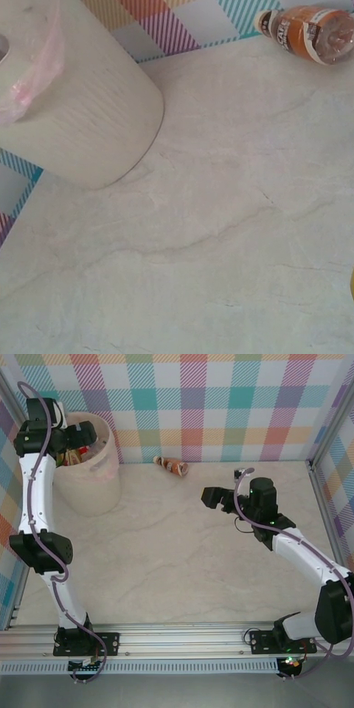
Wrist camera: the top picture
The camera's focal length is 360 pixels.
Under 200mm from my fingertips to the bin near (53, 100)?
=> No
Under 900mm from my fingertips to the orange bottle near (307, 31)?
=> Yes
